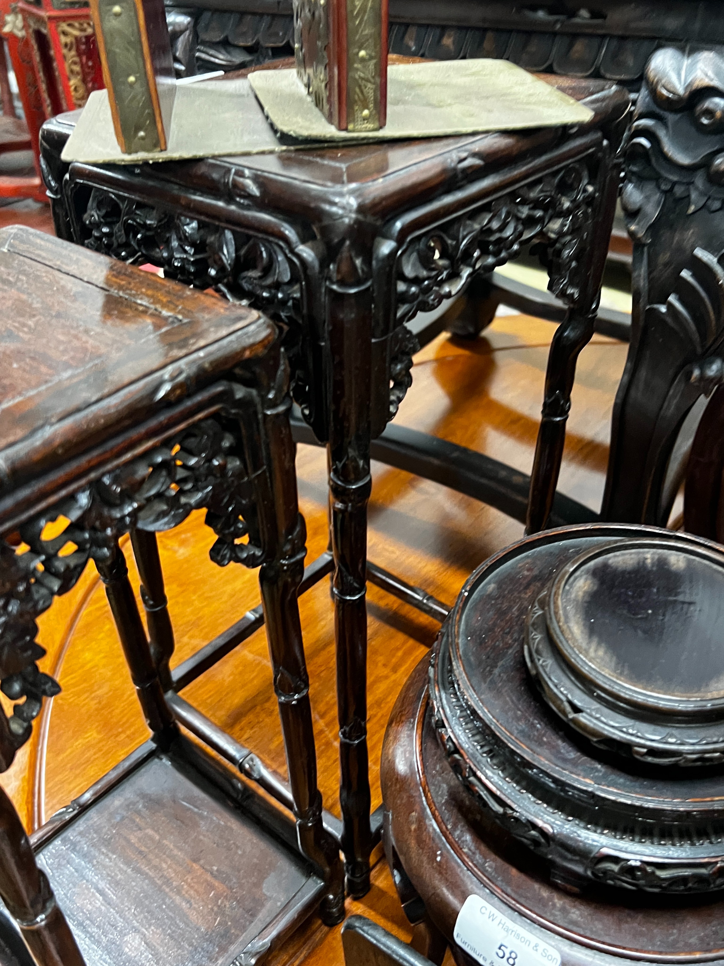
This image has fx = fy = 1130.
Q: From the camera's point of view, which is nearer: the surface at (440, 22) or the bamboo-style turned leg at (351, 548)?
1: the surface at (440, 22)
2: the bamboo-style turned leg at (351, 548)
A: 2
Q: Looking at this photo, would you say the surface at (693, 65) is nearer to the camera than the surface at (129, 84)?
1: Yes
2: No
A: 2
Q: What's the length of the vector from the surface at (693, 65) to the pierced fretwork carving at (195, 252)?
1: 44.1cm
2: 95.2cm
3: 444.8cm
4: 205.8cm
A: 1
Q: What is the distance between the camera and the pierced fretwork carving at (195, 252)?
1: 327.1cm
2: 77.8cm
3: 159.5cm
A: 2
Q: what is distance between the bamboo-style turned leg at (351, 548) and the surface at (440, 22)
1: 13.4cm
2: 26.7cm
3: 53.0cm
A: 3
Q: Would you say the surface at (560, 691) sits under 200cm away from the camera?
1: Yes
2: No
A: 1
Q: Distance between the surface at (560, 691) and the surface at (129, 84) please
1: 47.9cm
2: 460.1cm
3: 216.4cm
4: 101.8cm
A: 1
